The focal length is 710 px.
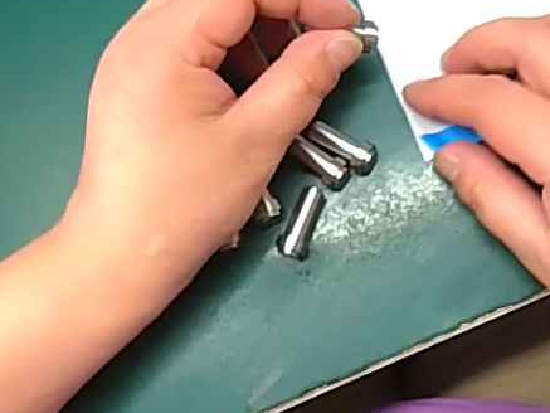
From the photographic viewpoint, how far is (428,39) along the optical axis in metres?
0.281

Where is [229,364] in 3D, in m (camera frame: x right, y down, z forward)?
(-0.015, 0.058, 0.274)

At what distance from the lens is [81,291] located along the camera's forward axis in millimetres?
235

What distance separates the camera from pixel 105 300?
0.779ft

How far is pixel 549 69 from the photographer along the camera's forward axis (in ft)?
0.719

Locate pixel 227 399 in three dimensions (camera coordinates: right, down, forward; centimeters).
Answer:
(-1.6, 7.1, 27.2)

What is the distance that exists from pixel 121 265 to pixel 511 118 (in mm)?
131

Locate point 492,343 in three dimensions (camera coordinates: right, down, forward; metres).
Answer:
(0.144, 0.091, 0.457)

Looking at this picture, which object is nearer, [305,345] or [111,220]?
[111,220]

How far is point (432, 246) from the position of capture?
0.264 m

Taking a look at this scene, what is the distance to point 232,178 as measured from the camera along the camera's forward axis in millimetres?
235

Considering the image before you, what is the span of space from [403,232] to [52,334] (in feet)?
0.402

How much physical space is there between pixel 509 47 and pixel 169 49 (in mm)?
111

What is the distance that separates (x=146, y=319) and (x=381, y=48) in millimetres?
134

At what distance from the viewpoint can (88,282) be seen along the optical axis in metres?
0.234

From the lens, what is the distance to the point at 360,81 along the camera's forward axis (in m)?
0.281

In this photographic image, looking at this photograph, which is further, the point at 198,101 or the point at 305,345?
the point at 305,345

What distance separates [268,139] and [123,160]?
0.045 meters

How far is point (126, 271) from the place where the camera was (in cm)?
23.5

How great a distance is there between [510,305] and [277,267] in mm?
89
